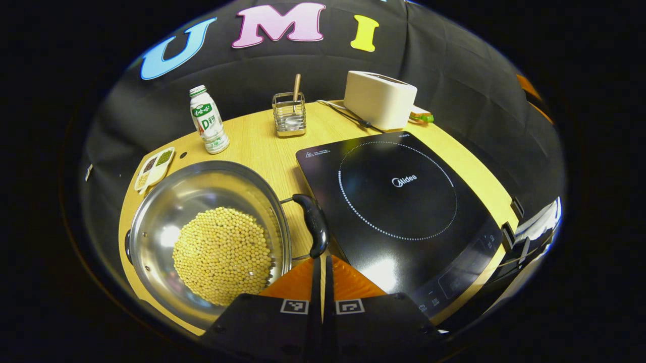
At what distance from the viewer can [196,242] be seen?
18.1 centimetres

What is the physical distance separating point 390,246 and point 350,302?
0.373 feet

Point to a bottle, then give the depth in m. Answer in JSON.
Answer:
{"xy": [206, 120], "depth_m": 0.268}

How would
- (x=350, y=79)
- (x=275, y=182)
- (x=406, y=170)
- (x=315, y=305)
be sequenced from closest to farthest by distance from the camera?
(x=315, y=305)
(x=406, y=170)
(x=275, y=182)
(x=350, y=79)

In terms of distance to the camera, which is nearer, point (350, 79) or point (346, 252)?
point (346, 252)

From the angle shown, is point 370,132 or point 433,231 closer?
point 433,231

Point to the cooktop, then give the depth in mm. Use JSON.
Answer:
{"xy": [399, 201], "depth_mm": 195}

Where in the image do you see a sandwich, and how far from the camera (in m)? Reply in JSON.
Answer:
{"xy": [419, 117], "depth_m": 0.425}

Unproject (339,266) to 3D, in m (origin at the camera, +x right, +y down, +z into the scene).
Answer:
(0.014, 0.074, 0.113)

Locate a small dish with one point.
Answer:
(154, 167)

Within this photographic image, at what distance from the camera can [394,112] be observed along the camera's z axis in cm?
33.9

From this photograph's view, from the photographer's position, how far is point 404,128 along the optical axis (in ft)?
1.382

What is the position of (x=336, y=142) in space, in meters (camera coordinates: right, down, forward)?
(0.025, -0.083, 0.275)

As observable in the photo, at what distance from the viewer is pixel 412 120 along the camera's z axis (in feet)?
1.459

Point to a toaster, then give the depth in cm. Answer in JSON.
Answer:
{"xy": [379, 98], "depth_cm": 33.0}

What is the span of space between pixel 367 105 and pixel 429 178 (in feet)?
0.959

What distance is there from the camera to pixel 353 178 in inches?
8.71

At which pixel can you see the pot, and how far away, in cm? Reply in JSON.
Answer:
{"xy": [209, 236], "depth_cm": 19.3}

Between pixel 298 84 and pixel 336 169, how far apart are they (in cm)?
32.1

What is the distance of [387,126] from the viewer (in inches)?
14.81

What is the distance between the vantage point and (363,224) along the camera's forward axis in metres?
0.176

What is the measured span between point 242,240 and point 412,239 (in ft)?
0.734

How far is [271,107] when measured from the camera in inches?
23.23
